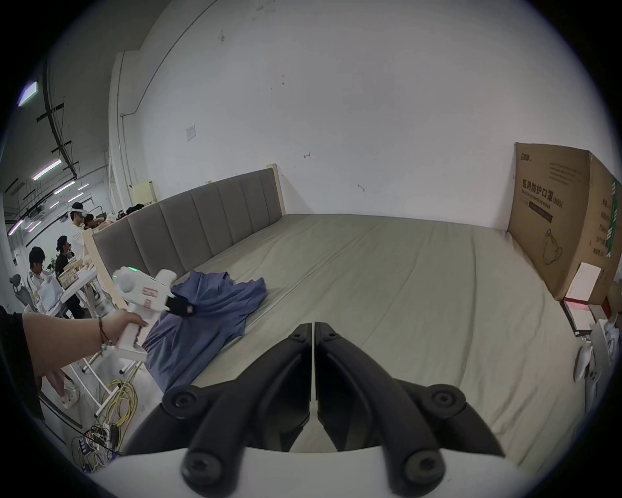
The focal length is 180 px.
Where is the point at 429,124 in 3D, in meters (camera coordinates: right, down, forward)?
(0.602, -0.634, 0.661)

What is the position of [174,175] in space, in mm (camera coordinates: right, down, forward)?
(-1947, -1052, 2008)

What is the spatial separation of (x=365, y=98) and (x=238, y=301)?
1117 millimetres

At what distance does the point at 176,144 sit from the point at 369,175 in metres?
2.37

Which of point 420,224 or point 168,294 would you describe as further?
point 420,224

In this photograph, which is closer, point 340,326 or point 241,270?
point 340,326

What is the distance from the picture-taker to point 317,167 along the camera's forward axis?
1.09 m

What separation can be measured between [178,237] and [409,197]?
3.887 feet

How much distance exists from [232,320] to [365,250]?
0.52 meters

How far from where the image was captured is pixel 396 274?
526mm

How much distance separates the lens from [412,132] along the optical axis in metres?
0.73

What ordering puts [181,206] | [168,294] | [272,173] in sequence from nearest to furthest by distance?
[168,294], [181,206], [272,173]

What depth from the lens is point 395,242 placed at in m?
0.70

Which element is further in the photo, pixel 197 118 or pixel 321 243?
pixel 197 118

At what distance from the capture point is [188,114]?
137.6cm

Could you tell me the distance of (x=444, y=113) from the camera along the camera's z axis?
1.933 ft

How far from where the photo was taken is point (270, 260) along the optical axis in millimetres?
728

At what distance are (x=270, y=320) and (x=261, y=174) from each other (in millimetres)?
950

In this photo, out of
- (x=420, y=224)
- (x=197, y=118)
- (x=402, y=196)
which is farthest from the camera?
(x=197, y=118)

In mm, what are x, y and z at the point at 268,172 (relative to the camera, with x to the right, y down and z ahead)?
(-283, -512, 1144)

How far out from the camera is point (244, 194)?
0.99 metres

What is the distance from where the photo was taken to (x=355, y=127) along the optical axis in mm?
863

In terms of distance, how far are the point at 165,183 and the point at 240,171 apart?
206.9 cm
